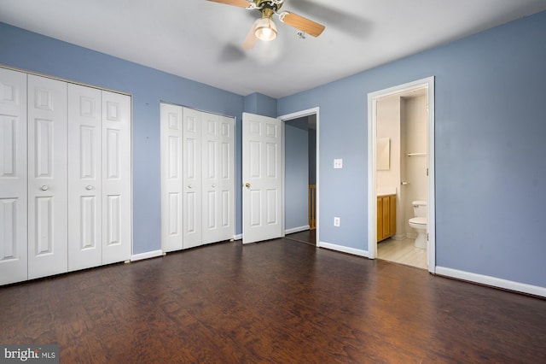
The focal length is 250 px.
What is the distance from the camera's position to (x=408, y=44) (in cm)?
269

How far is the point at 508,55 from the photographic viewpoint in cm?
233

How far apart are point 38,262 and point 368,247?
12.1 feet

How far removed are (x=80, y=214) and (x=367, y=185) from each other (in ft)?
11.3

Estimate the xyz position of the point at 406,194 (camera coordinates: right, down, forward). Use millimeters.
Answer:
(2417, 224, 4527)

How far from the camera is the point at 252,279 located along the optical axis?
257 cm

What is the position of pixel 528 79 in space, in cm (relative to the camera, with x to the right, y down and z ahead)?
(229, -92, 224)

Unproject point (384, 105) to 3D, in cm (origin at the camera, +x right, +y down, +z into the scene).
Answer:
(199, -137, 447)

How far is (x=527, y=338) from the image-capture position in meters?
1.61

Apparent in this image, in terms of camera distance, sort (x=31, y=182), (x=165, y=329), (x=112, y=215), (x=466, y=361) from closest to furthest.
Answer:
1. (x=466, y=361)
2. (x=165, y=329)
3. (x=31, y=182)
4. (x=112, y=215)

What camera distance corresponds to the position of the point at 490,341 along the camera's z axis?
62.2 inches

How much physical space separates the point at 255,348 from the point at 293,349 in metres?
0.23

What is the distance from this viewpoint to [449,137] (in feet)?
8.66

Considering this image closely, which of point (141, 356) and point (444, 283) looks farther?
point (444, 283)

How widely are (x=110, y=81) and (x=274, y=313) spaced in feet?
10.1

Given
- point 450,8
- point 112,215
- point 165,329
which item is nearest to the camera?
point 165,329

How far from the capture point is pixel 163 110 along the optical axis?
3406 mm

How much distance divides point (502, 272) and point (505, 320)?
2.38 feet

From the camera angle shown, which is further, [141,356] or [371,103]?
[371,103]

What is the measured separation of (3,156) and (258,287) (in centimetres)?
269

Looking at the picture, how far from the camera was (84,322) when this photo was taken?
1784 millimetres

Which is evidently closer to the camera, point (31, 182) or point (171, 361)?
point (171, 361)

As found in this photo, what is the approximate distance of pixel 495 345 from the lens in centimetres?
154
